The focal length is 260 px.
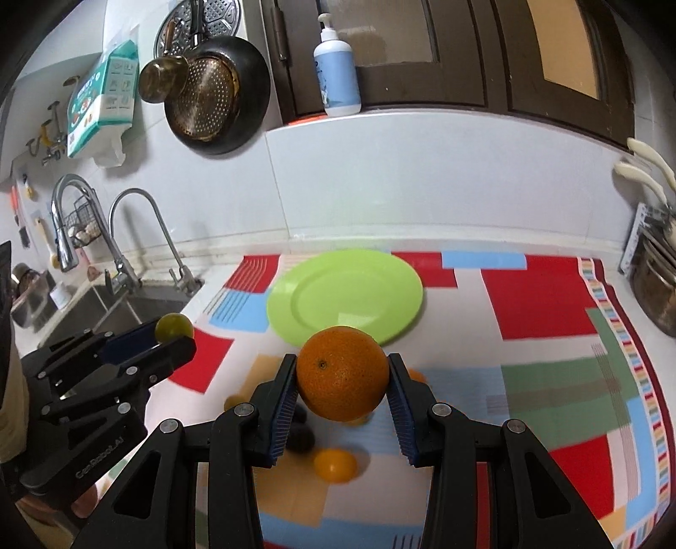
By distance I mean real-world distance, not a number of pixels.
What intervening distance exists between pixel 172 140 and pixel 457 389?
0.637 m

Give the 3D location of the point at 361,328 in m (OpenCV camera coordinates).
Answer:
(0.024, 0.048, 0.324)

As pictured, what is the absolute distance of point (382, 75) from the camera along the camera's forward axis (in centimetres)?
32.1

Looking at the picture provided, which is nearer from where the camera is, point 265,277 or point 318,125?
point 318,125

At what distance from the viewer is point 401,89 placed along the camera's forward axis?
1.085ft

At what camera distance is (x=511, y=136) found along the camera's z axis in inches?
11.01

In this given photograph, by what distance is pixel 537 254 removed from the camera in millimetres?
366

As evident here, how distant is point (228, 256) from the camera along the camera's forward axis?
527 mm

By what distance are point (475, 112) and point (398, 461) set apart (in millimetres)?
488

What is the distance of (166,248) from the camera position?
0.569 metres

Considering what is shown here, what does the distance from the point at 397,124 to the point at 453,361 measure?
1.084ft

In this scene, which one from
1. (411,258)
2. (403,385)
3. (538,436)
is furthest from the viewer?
(411,258)

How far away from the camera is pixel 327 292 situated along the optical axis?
1.288 ft

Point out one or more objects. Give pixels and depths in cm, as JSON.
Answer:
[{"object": "round lime-green plastic plate", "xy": [344, 296], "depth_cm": 38.0}]

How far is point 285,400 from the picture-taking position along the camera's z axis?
8.7 cm

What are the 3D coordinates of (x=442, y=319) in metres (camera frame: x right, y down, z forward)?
(0.132, 0.038, 0.321)

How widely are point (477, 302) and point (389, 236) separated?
0.183 meters

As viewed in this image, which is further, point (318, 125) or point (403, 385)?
point (318, 125)
